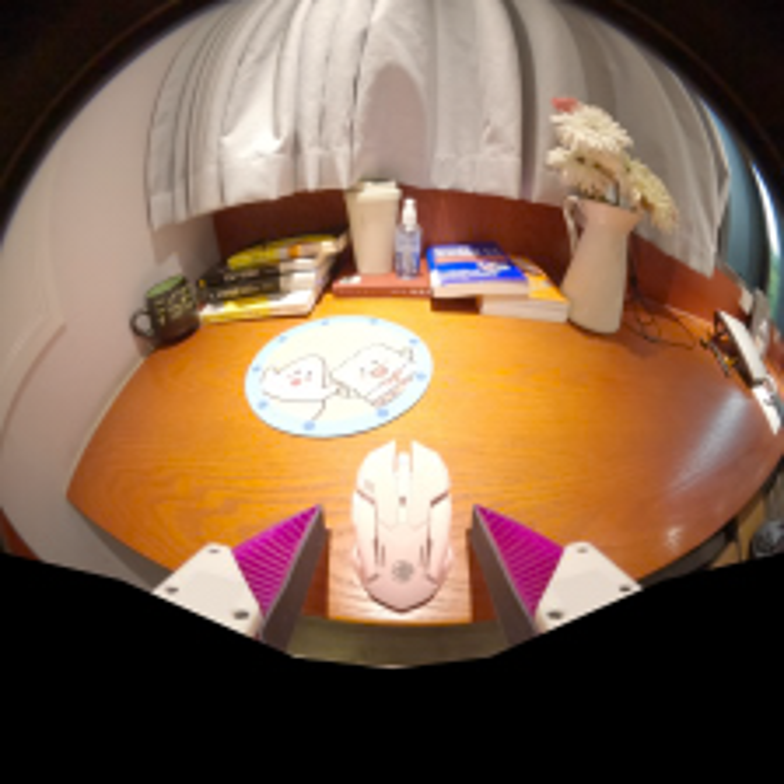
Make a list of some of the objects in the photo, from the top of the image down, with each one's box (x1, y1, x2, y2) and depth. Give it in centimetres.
white flower: [546, 147, 616, 200]; 26.7 cm
white cup: [346, 182, 402, 276]; 41.2 cm
white flower vase: [560, 196, 640, 332]; 38.0 cm
clear spray bottle: [396, 200, 420, 276]; 42.9 cm
book: [228, 231, 346, 270]; 44.1 cm
book: [427, 242, 528, 298]; 45.1 cm
book: [480, 256, 570, 322]; 41.6 cm
book: [200, 256, 332, 287]; 45.2 cm
book: [332, 262, 430, 298]; 47.5 cm
book: [196, 270, 318, 301]; 44.4 cm
book: [200, 273, 329, 322]; 43.0 cm
black mug: [130, 276, 200, 343]; 37.7 cm
round white mouse pad: [245, 315, 434, 438]; 33.4 cm
pink computer mouse: [354, 441, 452, 612]; 18.4 cm

